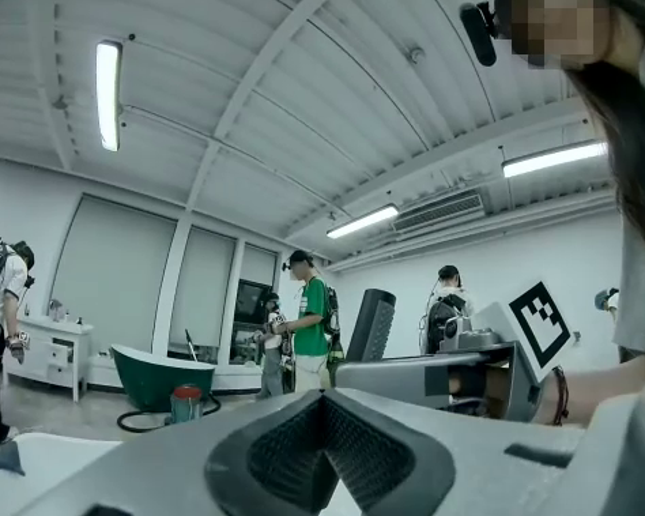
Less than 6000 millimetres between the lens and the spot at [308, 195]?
Yes.
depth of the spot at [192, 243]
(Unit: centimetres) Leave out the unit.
299.1
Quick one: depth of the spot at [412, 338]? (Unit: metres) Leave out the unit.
3.217
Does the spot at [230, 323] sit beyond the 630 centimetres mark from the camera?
No.
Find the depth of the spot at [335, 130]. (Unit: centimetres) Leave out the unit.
191.9
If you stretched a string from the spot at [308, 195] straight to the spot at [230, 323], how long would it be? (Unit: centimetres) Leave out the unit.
232.1
